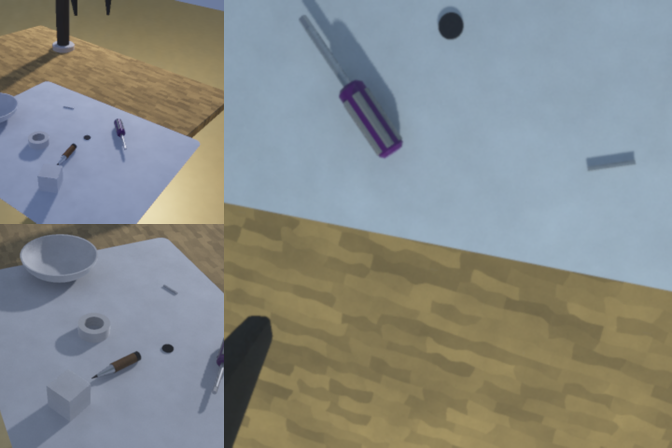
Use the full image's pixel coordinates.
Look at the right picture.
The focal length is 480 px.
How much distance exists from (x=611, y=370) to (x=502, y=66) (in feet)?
0.861

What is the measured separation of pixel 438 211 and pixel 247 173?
0.172 meters

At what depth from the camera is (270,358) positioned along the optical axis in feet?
1.509

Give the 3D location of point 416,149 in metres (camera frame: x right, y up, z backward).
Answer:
(-0.025, 0.060, -0.388)

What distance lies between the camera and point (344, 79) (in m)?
0.367

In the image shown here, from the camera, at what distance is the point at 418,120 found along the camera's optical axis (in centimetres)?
38.1

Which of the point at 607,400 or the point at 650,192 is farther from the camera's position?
the point at 607,400

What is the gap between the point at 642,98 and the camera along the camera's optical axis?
35.4cm

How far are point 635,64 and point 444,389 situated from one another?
12.23 inches

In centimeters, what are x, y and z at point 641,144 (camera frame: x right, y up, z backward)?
(14.2, 5.9, -36.2)

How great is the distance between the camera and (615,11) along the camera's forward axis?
13.50 inches

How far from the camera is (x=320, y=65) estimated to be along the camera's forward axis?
0.382 metres

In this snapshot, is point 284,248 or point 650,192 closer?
point 650,192

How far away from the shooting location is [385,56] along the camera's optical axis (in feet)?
1.224

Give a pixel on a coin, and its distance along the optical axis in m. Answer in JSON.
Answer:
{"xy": [451, 25], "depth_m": 0.359}

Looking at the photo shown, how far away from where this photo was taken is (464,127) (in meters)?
0.378

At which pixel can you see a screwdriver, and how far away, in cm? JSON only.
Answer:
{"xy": [359, 101], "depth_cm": 36.1}

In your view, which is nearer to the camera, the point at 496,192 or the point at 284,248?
the point at 496,192

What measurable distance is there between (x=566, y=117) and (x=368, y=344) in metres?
0.260
